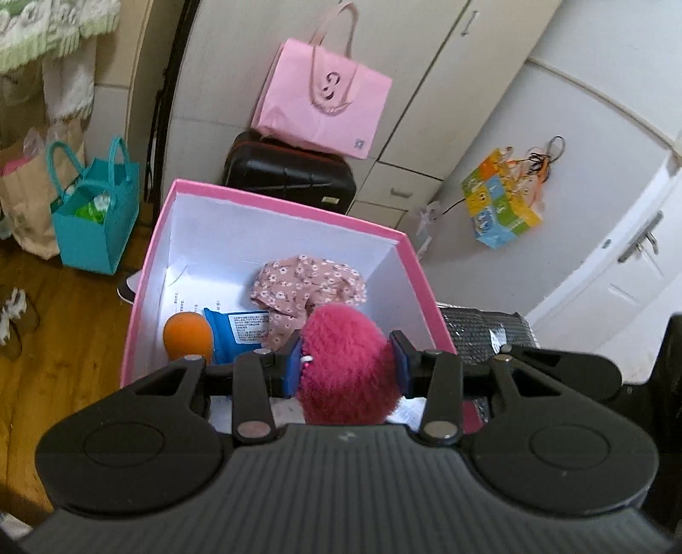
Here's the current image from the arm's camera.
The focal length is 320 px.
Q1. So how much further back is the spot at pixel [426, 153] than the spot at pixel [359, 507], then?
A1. Approx. 108.8 centimetres

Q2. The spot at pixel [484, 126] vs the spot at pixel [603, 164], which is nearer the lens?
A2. The spot at pixel [603, 164]

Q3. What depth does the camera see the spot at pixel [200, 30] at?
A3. Approx. 59.6 centimetres

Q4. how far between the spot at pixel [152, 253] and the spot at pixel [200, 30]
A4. Approx. 78.2 centimetres

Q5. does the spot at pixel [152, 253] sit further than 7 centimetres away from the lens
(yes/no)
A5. Yes

